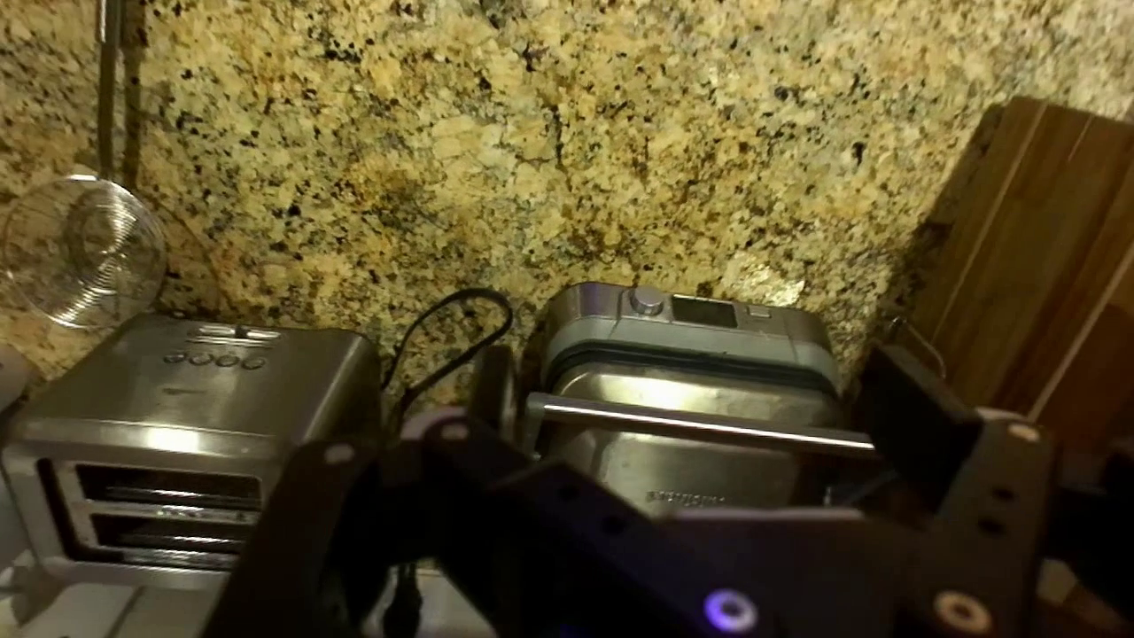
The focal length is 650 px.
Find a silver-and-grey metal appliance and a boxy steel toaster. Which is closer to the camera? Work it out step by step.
Silver-and-grey metal appliance: pixel (648, 375), depth ≈ 58.9 cm
Boxy steel toaster: pixel (151, 441), depth ≈ 51.3 cm
Depths: 51.3 < 58.9
Closer: boxy steel toaster
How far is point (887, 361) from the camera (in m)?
0.15
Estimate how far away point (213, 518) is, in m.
0.56
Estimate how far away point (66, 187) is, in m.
0.61
